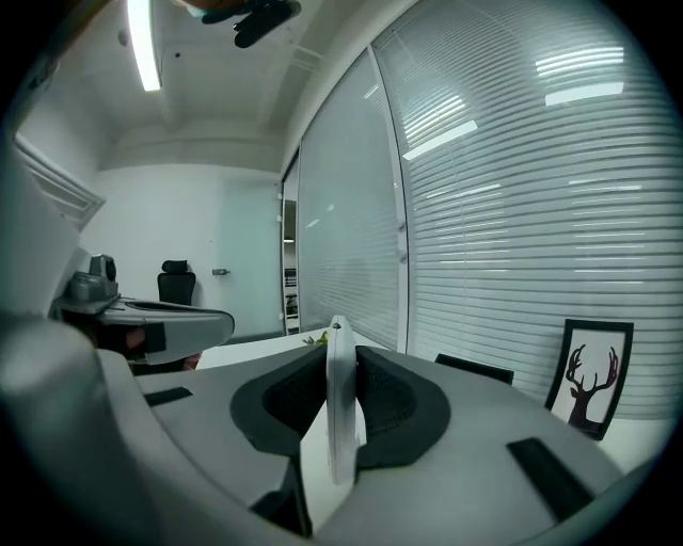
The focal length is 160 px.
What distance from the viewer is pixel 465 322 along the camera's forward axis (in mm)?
341

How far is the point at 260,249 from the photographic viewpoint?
6.756 feet

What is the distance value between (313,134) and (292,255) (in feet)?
5.13

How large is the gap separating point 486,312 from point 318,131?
1.46m

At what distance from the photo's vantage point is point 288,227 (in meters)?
2.23

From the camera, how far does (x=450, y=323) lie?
375mm

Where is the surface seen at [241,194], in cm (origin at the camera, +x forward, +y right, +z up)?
(188.5, -139.3, 101.5)

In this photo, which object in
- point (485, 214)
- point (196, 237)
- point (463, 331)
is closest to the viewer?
point (485, 214)

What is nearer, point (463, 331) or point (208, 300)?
point (463, 331)

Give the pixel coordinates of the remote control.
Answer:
(339, 417)

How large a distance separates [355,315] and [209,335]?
0.65 m

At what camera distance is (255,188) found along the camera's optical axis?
6.465 feet

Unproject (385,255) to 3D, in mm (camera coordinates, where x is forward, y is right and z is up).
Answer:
(555, 148, 47)

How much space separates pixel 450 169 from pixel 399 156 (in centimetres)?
19.0

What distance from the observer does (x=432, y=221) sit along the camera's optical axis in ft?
1.35

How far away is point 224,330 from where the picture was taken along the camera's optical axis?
12.0cm

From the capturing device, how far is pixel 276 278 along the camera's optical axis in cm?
218.5

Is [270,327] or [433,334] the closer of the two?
[433,334]
